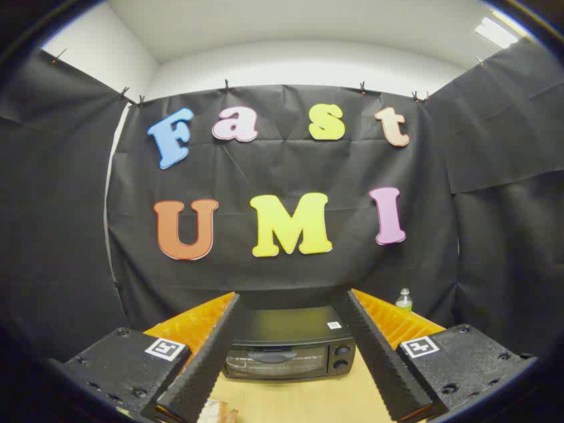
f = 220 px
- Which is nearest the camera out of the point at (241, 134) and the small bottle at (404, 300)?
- I'd say the small bottle at (404, 300).
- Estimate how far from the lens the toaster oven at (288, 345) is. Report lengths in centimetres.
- Maybe 39.8 cm.
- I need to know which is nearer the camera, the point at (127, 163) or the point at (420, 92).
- Looks like the point at (127, 163).
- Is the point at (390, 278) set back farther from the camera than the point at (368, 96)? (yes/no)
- No.
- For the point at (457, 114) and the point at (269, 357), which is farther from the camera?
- I'd go with the point at (457, 114).
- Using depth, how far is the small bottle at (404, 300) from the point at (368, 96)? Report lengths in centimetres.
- They're about 128.1 cm apart.
